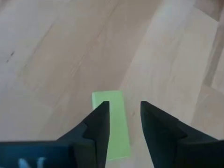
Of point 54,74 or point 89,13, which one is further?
point 89,13

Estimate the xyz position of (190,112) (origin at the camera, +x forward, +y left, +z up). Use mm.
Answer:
(176, -92, -34)

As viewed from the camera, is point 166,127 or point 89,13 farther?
point 89,13

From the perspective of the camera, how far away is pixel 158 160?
0.080 meters

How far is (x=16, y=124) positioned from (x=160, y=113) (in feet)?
0.403

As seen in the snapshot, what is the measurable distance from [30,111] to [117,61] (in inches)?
3.97

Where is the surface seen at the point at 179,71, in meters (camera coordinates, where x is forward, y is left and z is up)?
(0.187, -0.085, 0.016)

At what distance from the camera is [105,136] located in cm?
8.2

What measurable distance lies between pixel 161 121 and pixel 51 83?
11.3cm

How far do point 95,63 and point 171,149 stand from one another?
0.119m

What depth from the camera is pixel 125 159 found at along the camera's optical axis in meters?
0.147

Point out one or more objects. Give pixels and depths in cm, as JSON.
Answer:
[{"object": "light green block", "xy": [116, 133], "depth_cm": 14.9}]

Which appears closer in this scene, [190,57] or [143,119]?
[143,119]

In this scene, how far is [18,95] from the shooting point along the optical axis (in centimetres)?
13.8

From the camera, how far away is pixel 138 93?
0.547ft

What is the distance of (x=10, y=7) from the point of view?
0.156m

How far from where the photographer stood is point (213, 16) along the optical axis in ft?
0.734

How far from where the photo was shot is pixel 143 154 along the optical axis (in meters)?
0.152
